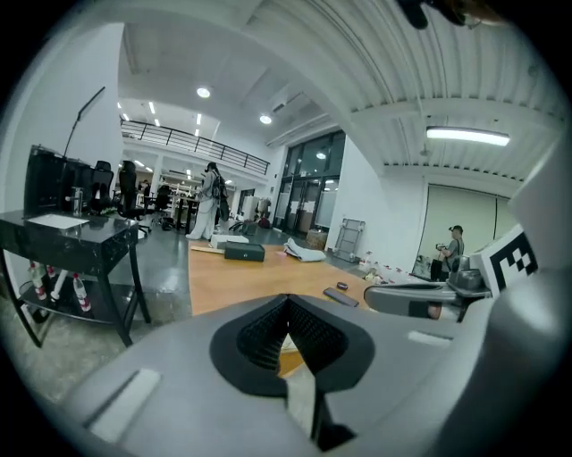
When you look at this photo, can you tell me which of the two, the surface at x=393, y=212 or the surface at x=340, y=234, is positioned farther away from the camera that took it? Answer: the surface at x=340, y=234
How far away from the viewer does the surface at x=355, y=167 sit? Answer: 3.39 m
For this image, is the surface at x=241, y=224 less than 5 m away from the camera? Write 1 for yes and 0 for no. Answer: 1
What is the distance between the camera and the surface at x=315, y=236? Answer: 4.07 m
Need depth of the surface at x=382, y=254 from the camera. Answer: 2.71 m
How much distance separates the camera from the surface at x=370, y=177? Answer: 3.07 m
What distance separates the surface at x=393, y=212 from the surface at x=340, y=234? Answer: 1.44 m
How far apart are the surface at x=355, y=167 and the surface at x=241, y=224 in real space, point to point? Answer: 3.79 m
